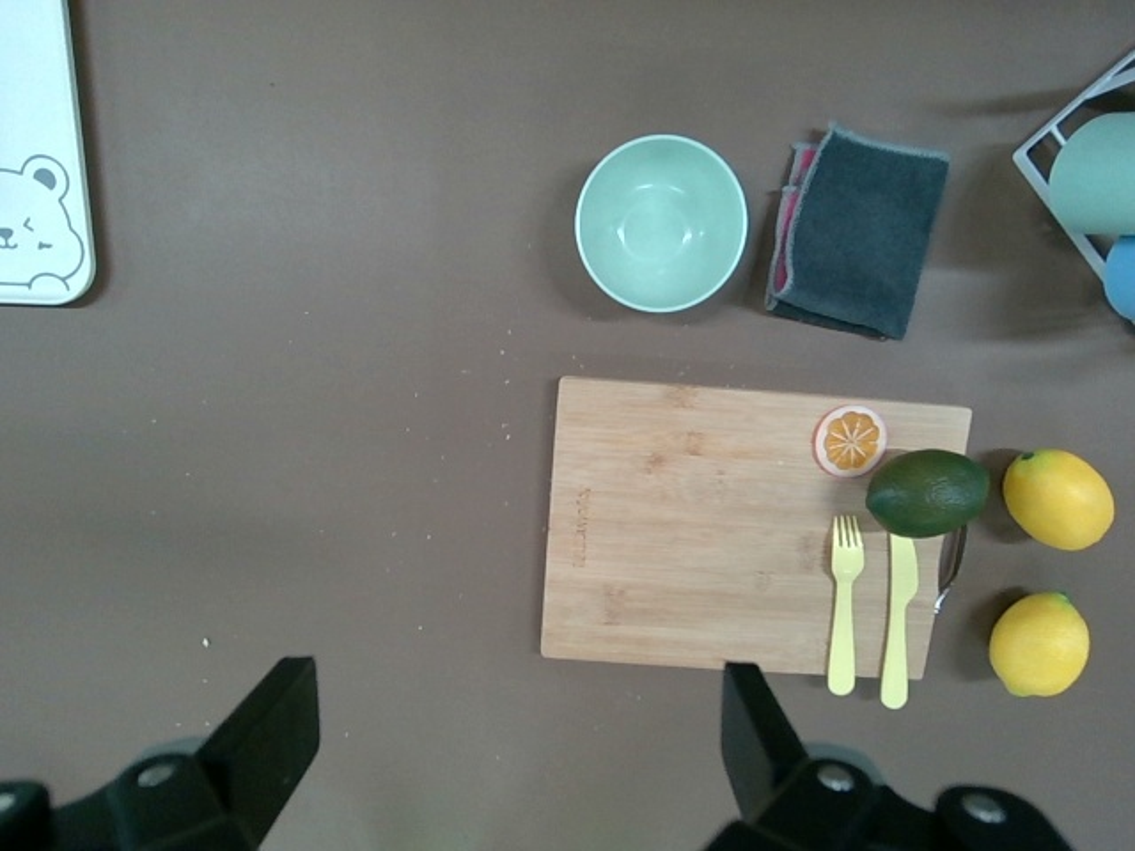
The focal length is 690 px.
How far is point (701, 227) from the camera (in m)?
0.508
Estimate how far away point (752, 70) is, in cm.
51.1
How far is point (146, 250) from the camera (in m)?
0.536
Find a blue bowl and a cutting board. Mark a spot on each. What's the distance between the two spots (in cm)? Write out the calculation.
Blue bowl: at (660, 213), depth ~ 51.4 cm
Cutting board: at (696, 506), depth ~ 55.4 cm
Difference across the image ~ 22.6 cm
Depth difference = 55.4 - 51.4 = 4.0 cm
Total distance = sqrt(difference across the image**2 + depth difference**2) = sqrt(22.6**2 + 4.0**2) = 23.0 cm
